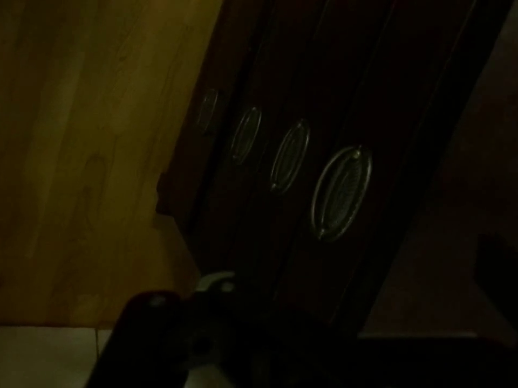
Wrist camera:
Question: Depth estimate for the topmost drawer, please. In cm, please.
Answer: 37.2 cm

Question: What is the distance between the camera and the oval metal handle (cm)?
Answer: 39.6 cm

Question: how big is the oval metal handle lengthwise
In cm, please.
Answer: 10.5 cm

